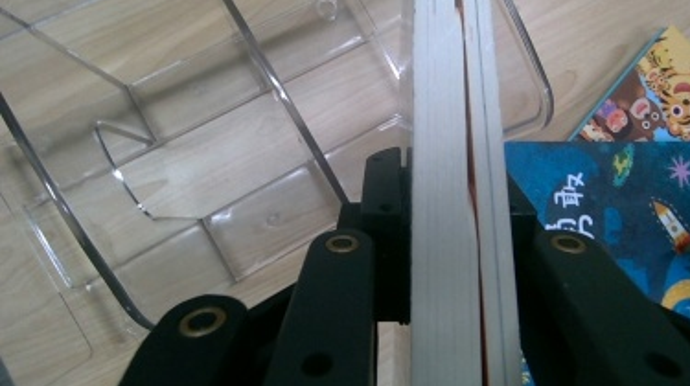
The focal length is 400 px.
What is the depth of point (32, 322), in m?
0.24
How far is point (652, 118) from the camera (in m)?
0.28
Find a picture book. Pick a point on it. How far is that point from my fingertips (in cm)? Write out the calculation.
Where the fingertips would meet: at (425, 183), depth ≈ 11.2 cm
Picture book: at (672, 102), depth ≈ 28.8 cm
Forward = object depth − fingertip depth = 28.8 − 11.2 = 17.6 cm
Right of the fingertips ≈ 19.6 cm
Down from the fingertips ≈ -5.6 cm
Total distance = √(forward² + right² + down²) = √(17.6² + 19.6² + (-5.6)²) = 26.9 cm
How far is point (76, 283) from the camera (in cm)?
24.1
